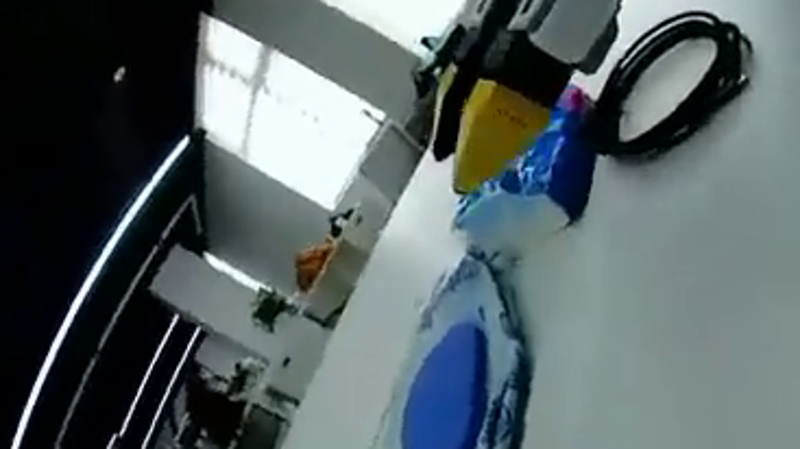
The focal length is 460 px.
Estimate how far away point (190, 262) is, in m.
4.707
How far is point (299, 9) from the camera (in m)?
2.707
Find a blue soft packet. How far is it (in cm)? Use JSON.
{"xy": [537, 197], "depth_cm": 30.3}
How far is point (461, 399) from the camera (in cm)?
27.4
